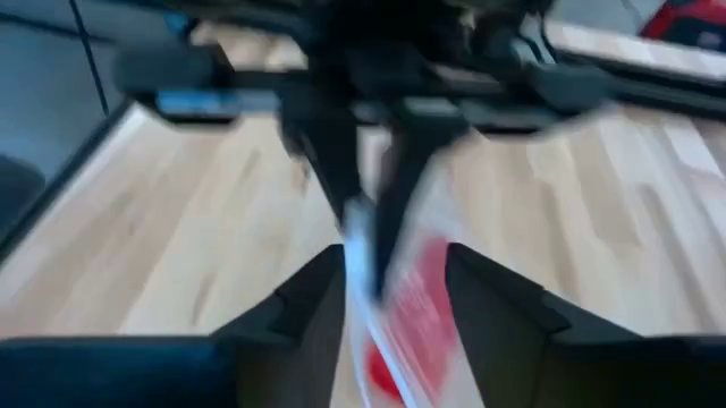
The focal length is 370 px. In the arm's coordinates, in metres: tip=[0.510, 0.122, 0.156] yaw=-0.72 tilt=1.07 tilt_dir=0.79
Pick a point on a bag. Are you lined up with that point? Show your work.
Bag: at (362, 255)
Where the gripper would land if lowered straight down: (352, 395)
Gap right in the image: about -0.008 m (measured in the arm's xy plane; from this camera angle, the point appears right of the landing spot)
Gap up in the image: about 0.021 m
Image right, in the arm's axes = (cos(yaw), sin(yaw)) = (cos(-0.72), sin(-0.72)) = (0.752, -0.659)
Image up, in the arm's axes = (-sin(yaw), cos(yaw)) = (0.659, 0.752)
Move = gap right * image right + gap up * image up = -0.008 * (0.752, -0.659) + 0.021 * (0.659, 0.752) = (0.008, 0.021) m
New position = tip + move = (0.510, 0.122) + (0.008, 0.021) = (0.518, 0.143) m
Distance to move = sqrt(0.008^2 + 0.021^2) = 0.022 m
Lined up (within 0.02 m)? 0.022 >= 0.02, so no
